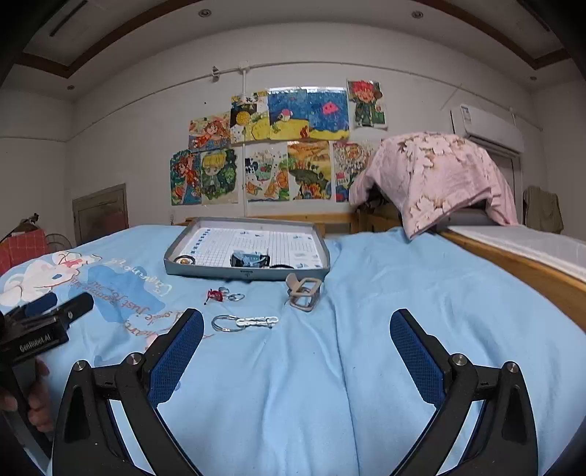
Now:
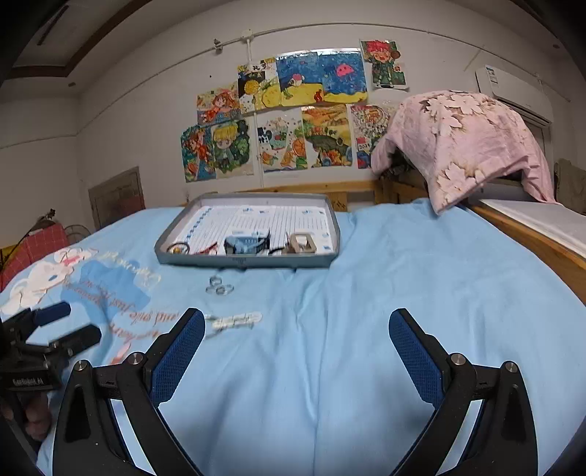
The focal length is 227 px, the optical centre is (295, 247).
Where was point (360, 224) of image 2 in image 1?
[345, 247]
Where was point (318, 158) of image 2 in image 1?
[300, 191]
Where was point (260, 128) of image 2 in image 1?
[247, 159]
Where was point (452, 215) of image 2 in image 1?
[422, 240]
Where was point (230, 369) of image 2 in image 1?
[261, 350]
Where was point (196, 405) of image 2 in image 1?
[236, 380]
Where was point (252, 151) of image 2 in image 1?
[238, 180]
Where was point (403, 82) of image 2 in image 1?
[382, 122]
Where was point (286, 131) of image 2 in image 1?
[271, 163]
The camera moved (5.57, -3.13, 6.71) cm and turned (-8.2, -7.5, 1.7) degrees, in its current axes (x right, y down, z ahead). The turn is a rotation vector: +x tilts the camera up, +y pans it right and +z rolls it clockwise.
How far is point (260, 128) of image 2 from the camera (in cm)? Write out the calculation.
Same point in image 1: (247, 159)
Lens distortion: too large to triangulate
Depth by eye ≈ 116.0 cm
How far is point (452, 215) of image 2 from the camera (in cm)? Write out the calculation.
Same point in image 1: (422, 240)
Lens distortion: too large to triangulate
Depth by eye ≈ 35.4 cm
